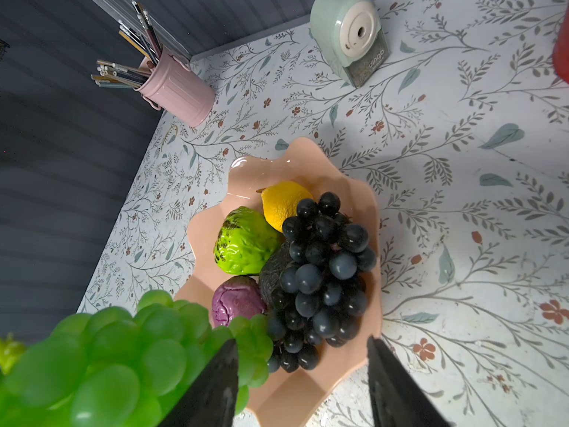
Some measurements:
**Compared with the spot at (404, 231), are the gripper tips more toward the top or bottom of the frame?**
bottom

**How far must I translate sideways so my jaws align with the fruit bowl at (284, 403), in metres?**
0.015 m to the left

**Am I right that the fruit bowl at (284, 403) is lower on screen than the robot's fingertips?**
yes

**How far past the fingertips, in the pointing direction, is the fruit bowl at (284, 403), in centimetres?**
approx. 5.1 cm

